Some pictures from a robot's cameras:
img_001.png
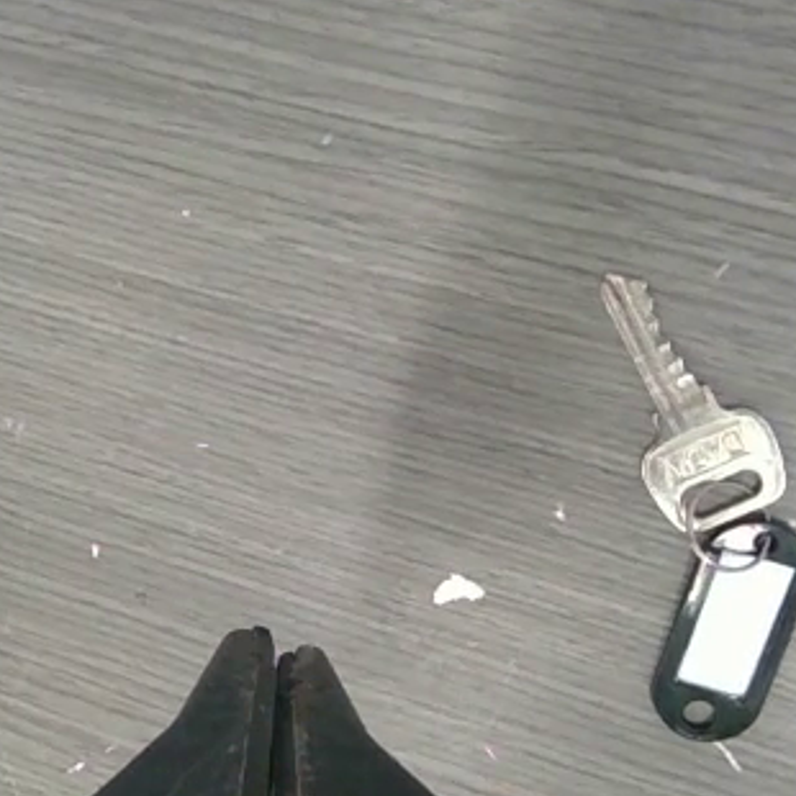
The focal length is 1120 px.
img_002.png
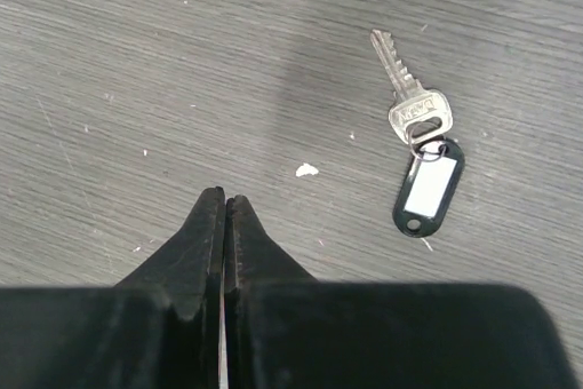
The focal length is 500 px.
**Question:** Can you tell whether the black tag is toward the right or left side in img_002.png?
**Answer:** right

